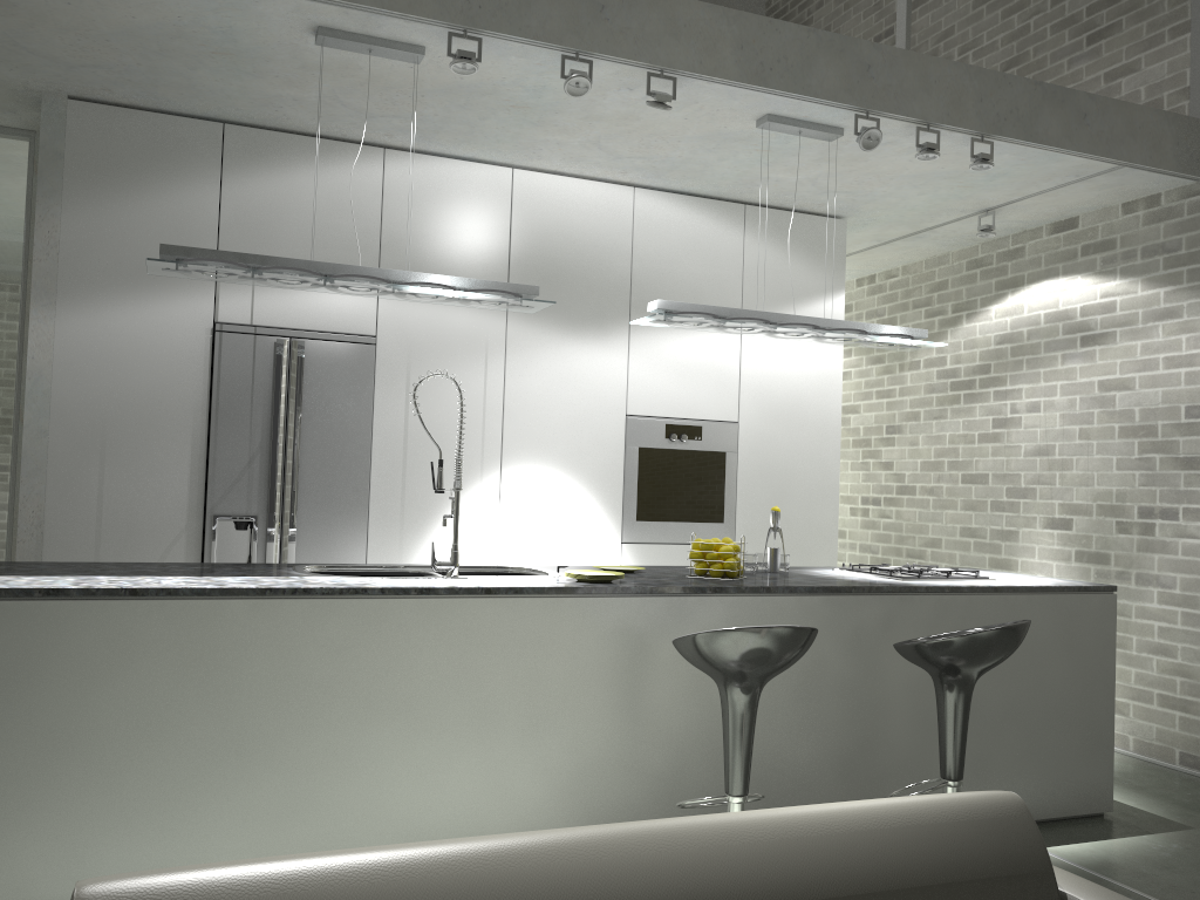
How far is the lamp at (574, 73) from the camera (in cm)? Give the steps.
Edges: (576, 54), (576, 97)
Real size ≈ 16.4 cm
Apparent size = 97 - 54 = 43 px
Focal length ≈ 1040 px
Depth = focal length * real size / apparent size = 1040 * 16.4 / 43 = 396.7 cm
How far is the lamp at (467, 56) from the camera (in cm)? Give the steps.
Edges: (464, 32), (464, 75)
Real size ≈ 15.8 cm
Apparent size = 75 - 32 = 43 px
Depth = focal length * real size / apparent size = 1040 * 15.8 / 43 = 382.1 cm
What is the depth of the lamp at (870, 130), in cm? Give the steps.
Edges: (868, 114), (868, 151)
Real size ≈ 16.2 cm
Apparent size = 151 - 114 = 37 px
Depth = focal length * real size / apparent size = 1040 * 16.2 / 37 = 455.4 cm
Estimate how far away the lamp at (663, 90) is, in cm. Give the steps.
Edges: (661, 72), (661, 109)
Real size ≈ 14.9 cm
Apparent size = 109 - 72 = 37 px
Depth = focal length * real size / apparent size = 1040 * 14.9 / 37 = 418.8 cm
